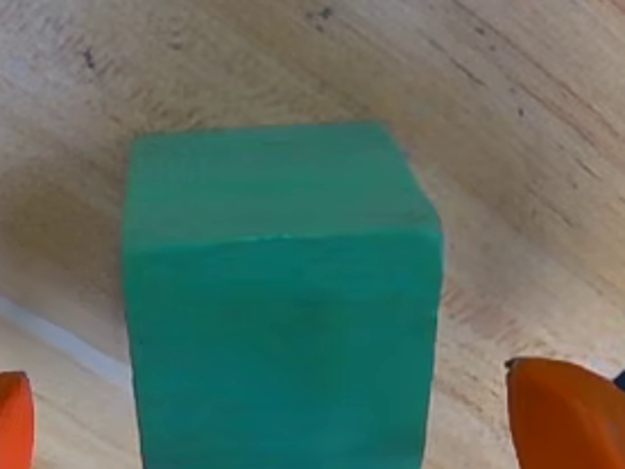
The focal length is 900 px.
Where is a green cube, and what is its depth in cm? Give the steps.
Pixel: (281, 300)
Endpoints: (125, 314), (439, 296)
Apparent span = √((439 − 125)² + (314 − 296)²) = 315 px
True span ≈ 4.0 cm
Depth = focal length × true span ÷ apparent span = 900 × 4.0 ÷ 315 = 11.4 cm
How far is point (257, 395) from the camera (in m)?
0.120
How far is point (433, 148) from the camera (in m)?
0.145
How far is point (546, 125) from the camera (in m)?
0.143
